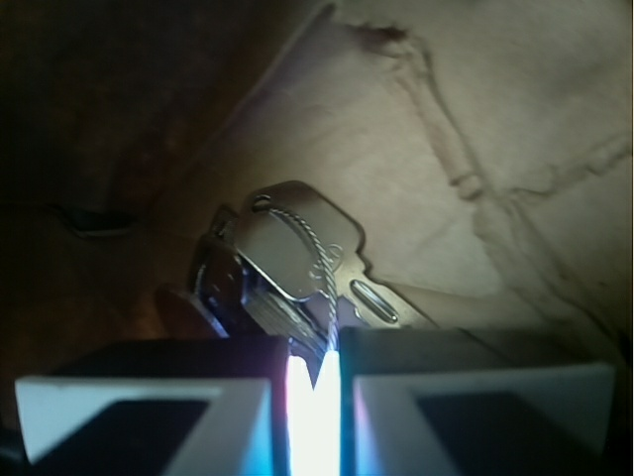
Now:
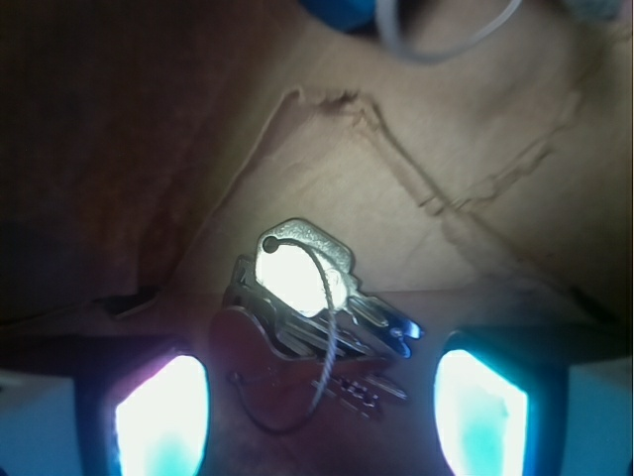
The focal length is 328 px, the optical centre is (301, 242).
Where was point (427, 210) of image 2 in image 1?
[459, 191]
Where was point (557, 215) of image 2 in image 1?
[622, 235]
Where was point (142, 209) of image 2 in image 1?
[131, 120]
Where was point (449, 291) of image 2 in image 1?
[461, 298]
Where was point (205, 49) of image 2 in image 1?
out of view
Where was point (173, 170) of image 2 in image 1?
[178, 86]
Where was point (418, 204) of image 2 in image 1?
[450, 182]
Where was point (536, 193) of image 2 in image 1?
[603, 201]
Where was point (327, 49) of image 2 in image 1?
out of view
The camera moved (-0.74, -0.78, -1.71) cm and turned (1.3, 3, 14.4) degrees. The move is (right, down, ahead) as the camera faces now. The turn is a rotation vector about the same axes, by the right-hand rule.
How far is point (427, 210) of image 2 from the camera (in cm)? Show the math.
In image 1: (459, 191)
Lens distortion: small
With the camera's turn undone = (459, 191) rotated by (-1.3, -3, -14.4) degrees = (422, 165)
Shift in y = 165 − 210 = -45 px
Pixels from centre = 165 − 242 = -77 px
Depth = (focal length × move down − pixels from centre × move ahead) ÷ shift = (328 × (-0.78) − (-77) × (-1.71)) ÷ (-45) = (-255.84 − 131.67) ÷ (-45) = -387.51 ÷ (-45) = 8.6 cm
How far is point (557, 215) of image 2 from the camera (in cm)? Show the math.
In image 1: (622, 235)
Lens distortion: too large to triangulate
Estimated depth ≈ 7.3 cm
